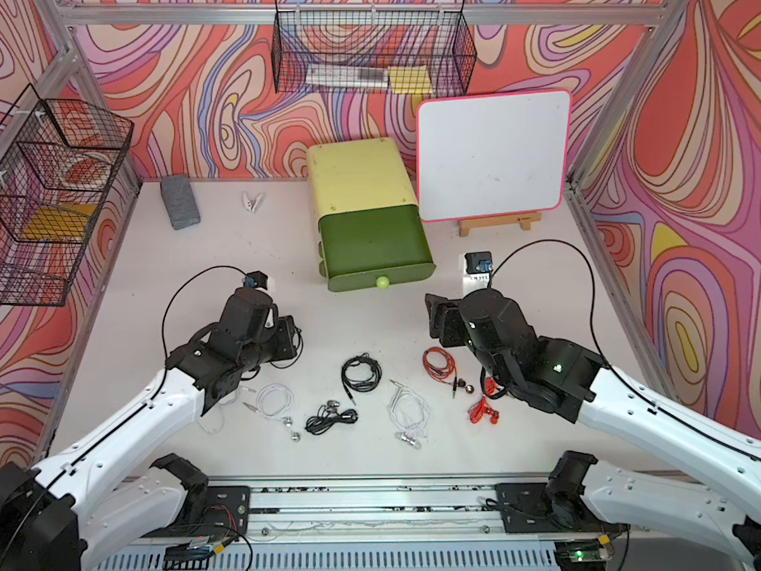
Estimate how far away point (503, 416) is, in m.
0.850
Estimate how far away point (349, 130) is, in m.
1.153
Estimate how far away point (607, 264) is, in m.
1.112
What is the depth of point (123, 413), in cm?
50.3
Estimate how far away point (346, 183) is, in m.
0.921
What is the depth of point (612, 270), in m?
1.100
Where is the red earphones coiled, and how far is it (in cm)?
(438, 363), 91.0 cm
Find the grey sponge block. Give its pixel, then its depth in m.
(179, 194), 1.161 m
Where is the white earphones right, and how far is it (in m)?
(410, 411), 0.854 m
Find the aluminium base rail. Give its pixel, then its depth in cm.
(320, 528), 74.0 cm
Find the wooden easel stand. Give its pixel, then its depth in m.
(525, 221), 1.090 m
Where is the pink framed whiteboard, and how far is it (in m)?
(478, 155), 1.022 m
